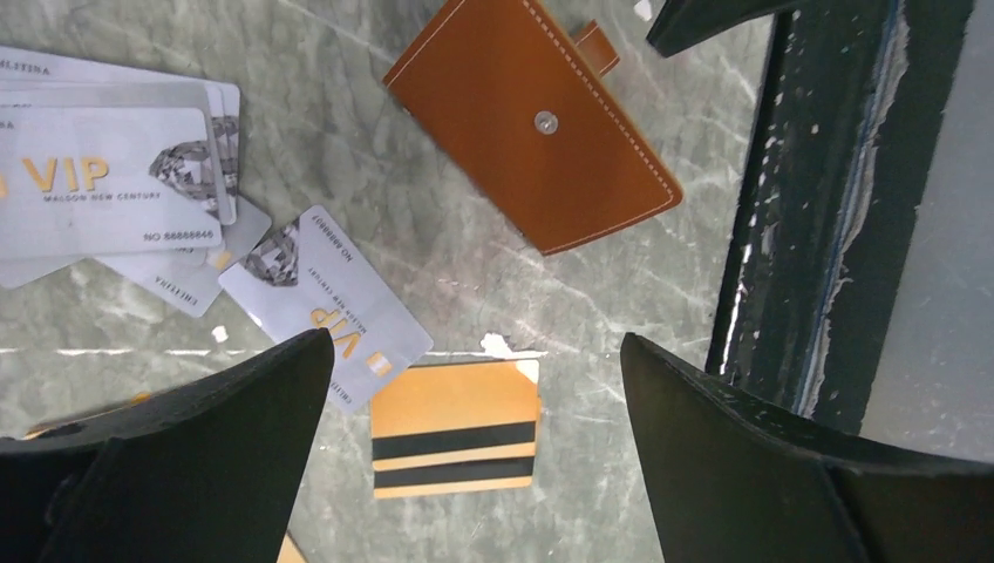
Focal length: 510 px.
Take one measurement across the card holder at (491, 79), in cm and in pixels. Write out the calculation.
Real span ≈ 8.6 cm
Edges: (475, 183), (616, 53)
Span in pixels = √((616 − 475)² + (183 − 53)²) = 192 px
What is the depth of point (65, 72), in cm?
18.3
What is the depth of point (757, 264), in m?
0.29
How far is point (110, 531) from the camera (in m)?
0.07
